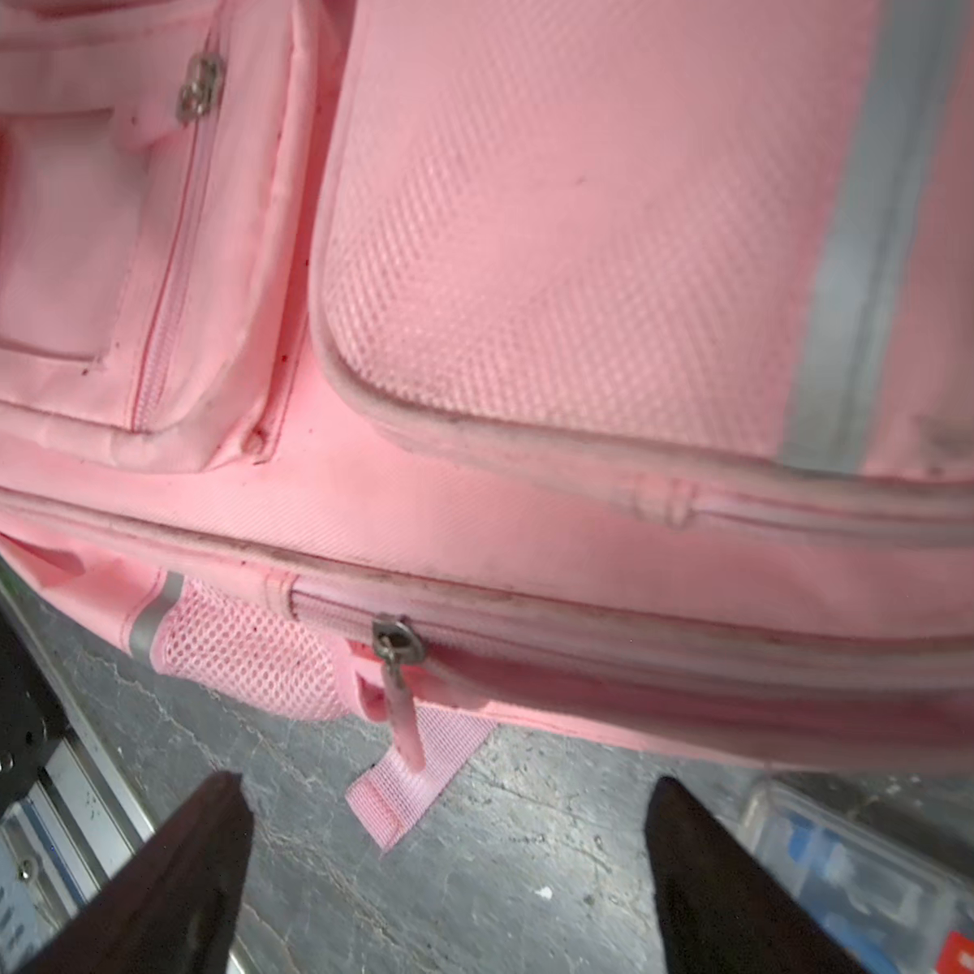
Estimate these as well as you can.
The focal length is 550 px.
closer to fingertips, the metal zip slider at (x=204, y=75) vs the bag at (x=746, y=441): bag
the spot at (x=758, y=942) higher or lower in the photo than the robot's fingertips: lower
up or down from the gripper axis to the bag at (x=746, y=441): up
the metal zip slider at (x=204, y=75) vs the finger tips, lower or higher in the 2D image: higher
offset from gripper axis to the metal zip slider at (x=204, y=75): 5.9 cm left; 11.2 cm up
